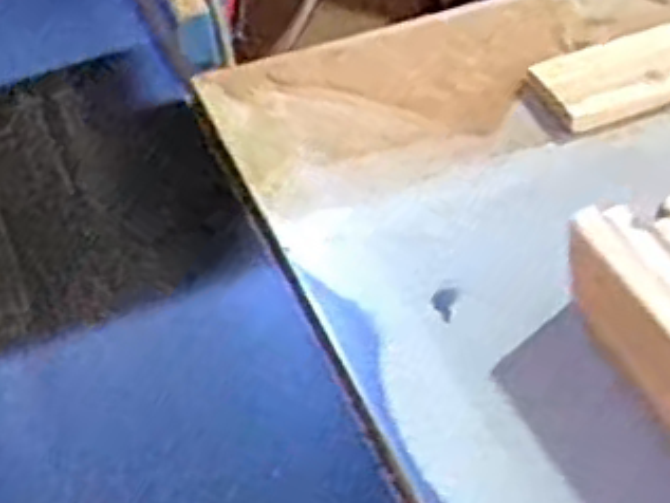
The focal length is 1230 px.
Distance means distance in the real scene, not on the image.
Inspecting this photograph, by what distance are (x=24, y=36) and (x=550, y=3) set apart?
0.466m

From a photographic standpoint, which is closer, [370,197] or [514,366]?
[514,366]

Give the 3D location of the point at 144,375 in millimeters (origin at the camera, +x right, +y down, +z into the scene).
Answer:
(-129, 84, 843)

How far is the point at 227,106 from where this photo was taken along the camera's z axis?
1.028 m

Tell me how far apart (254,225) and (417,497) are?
276 mm

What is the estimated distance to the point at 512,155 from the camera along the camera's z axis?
975 mm

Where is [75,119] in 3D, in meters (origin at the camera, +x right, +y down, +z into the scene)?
(-0.210, -0.107, 1.019)

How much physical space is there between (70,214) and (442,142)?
11.75 inches

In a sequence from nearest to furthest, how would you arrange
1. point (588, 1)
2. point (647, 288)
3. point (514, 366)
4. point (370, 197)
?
point (647, 288)
point (514, 366)
point (370, 197)
point (588, 1)

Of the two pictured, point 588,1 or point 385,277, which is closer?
point 385,277

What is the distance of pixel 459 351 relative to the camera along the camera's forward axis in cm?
83.8

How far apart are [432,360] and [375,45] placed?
13.12 inches

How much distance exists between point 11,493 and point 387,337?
26.4cm

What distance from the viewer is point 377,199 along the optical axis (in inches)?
36.75

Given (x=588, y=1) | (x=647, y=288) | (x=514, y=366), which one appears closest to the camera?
(x=647, y=288)

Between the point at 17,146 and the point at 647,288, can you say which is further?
the point at 17,146

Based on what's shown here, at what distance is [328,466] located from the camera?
0.774 metres

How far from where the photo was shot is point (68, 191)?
0.988m

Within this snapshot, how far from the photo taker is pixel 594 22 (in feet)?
3.585

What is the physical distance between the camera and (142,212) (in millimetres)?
967

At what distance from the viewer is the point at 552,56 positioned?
1042 millimetres

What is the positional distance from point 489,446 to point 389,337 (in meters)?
0.114

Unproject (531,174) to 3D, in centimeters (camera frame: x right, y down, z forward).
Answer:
(15.4, -6.0, 95.8)
